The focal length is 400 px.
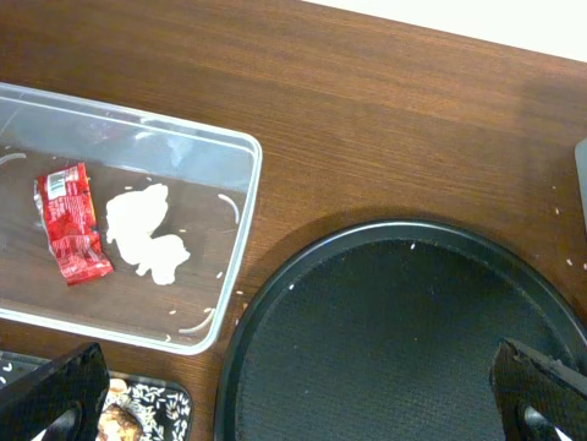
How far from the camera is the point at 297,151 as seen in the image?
45.7 centimetres

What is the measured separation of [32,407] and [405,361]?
1.158 feet

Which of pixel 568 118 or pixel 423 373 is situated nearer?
pixel 423 373

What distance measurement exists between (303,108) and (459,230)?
8.97 inches

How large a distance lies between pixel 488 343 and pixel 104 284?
379mm

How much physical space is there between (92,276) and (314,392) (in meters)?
0.235

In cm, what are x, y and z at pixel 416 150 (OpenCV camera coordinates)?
(14.5, -8.3, 46.6)

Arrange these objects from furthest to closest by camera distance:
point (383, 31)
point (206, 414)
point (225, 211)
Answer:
point (383, 31), point (225, 211), point (206, 414)

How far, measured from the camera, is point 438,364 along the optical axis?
37.3 cm

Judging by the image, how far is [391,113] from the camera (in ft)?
1.587

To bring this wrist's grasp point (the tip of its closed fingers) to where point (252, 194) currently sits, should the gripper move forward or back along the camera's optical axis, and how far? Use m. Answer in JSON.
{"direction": "forward", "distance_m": 0.234}

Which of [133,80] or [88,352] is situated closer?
[88,352]

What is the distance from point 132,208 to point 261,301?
151 millimetres

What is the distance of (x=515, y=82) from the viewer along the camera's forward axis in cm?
51.2

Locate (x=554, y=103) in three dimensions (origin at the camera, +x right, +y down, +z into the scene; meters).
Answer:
(0.338, -0.151, 0.502)

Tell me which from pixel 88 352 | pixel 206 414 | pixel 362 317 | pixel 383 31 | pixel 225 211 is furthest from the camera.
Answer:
pixel 383 31

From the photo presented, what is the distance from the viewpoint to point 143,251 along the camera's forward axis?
377 millimetres

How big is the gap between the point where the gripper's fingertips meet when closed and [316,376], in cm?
29.2

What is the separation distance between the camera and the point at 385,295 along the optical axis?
0.395 m

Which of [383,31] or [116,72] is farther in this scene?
[383,31]

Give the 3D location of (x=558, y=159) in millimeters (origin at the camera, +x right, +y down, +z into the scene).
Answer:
(321, -73, 470)

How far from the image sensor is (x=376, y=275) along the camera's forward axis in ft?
1.321

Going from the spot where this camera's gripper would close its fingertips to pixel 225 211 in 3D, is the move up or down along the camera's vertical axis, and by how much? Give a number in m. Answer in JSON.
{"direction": "up", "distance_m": 0.044}

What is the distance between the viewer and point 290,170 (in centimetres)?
44.7

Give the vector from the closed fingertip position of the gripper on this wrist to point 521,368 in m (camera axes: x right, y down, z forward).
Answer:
(0.047, -0.002, -0.012)

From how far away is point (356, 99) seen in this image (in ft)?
1.603

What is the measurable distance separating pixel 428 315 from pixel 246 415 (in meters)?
0.196
